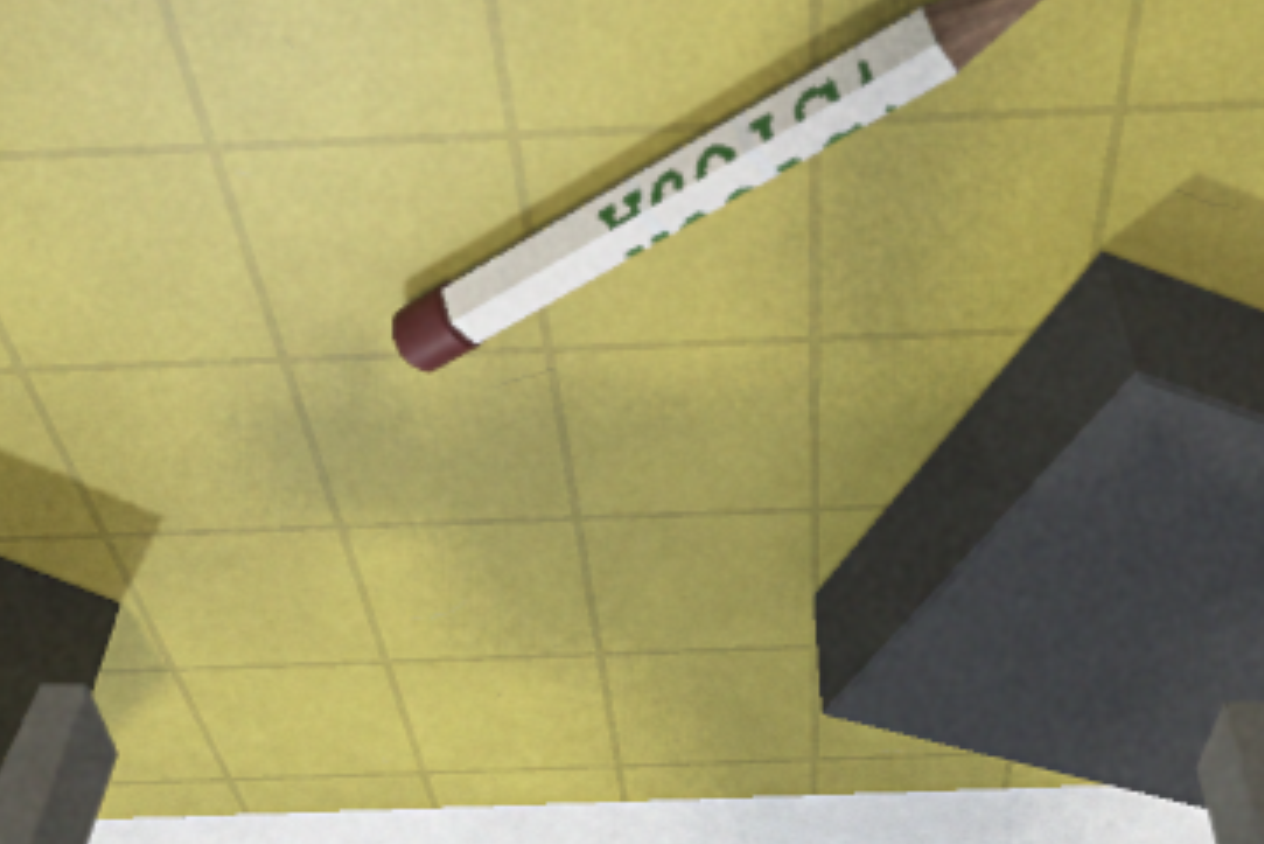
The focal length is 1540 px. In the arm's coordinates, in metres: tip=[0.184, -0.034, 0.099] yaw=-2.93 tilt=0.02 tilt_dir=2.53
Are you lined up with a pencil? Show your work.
Pencil: pixel (719, 166)
Spot straight below the gripper: (668, 232)
Offset right in the image ≈ 0.005 m
Offset up in the image ≈ 0.010 m
Image right, in the arm's axes = (cos(yaw), sin(yaw)) = (cos(-2.93), sin(-2.93)) = (-0.978, -0.210)
Image up, in the arm's axes = (-sin(yaw), cos(yaw)) = (0.210, -0.978)
Move = offset right × image right + offset up × image up = 0.005 × (-0.978, -0.210) + 0.010 × (0.210, -0.978) = (-0.003, -0.011) m
Target = tip + move = (0.184, -0.034) + (-0.003, -0.011) = (0.181, -0.045) m
Distance to move = √((-0.003)² + (-0.011)²) = 0.011 m
Lined up (within 0.02 m)? 0.011 < 0.02, so yes
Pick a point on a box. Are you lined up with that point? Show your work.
Box: pixel (1216, 548)
Spot straight below the gripper: (668, 232)
Offset right in the image ≈ 0.073 m
Offset up in the image ≈ -0.041 m
Image right, in the arm's axes = (cos(yaw), sin(yaw)) = (cos(-2.93), sin(-2.93)) = (-0.978, -0.210)
Image up, in the arm's axes = (-sin(yaw), cos(yaw)) = (0.210, -0.978)
Move = offset right × image right + offset up × image up = 0.073 × (-0.978, -0.210) + (-0.041) × (0.210, -0.978) = (-0.080, 0.025) m
Target = tip + move = (0.184, -0.034) + (-0.080, 0.025) = (0.104, -0.009) m
Distance to move = √((-0.080)² + 0.025²) = 0.084 m
Lined up (within 0.02 m)? 0.084 ≥ 0.02, so no
